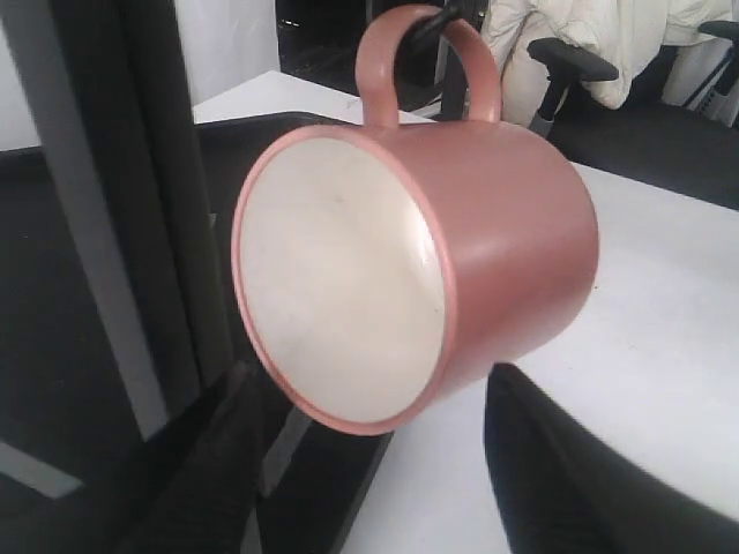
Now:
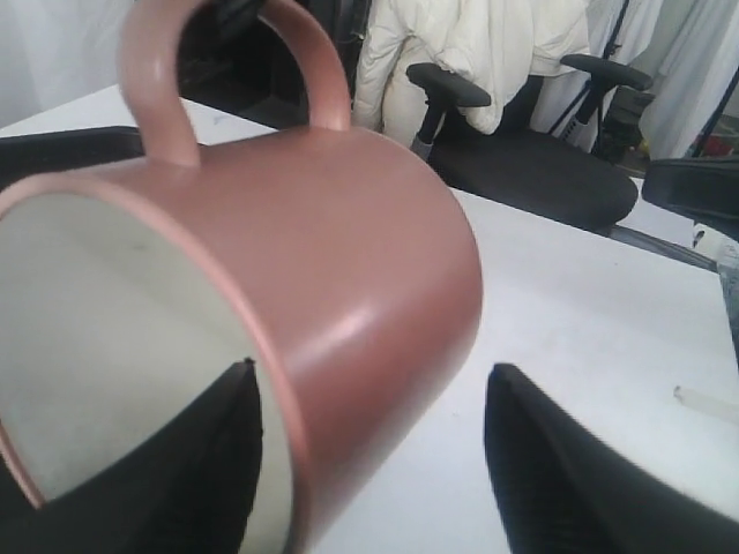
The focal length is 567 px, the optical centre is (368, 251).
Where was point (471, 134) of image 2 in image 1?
[595, 109]
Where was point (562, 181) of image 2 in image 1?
[696, 157]
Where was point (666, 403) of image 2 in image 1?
out of view
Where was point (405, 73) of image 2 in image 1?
[526, 49]
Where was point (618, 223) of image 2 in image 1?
out of view
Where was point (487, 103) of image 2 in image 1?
[614, 76]
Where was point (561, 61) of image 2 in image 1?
[699, 29]
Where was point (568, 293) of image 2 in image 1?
[690, 263]
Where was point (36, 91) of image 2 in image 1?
[197, 82]
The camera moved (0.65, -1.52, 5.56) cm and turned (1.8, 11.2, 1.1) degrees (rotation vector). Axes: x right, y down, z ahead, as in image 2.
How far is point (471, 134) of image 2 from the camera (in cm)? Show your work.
Match in image 1: (595, 109)
Lens distortion: small
With the camera's turn undone = (595, 109) rotated by (-1.8, -11.2, -1.1) degrees = (471, 132)
Parallax in y = 132 - 134 = -2 px, too small to triangulate
Depth ≈ 151.0 cm
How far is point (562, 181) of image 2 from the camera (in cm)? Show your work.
Match in image 1: (696, 157)
Lens distortion: small
With the camera's turn undone = (696, 157) rotated by (-1.8, -11.2, -1.1) degrees = (559, 178)
Parallax in x = 559 - 562 = -3 px, too small to triangulate
Depth ≈ 139.8 cm
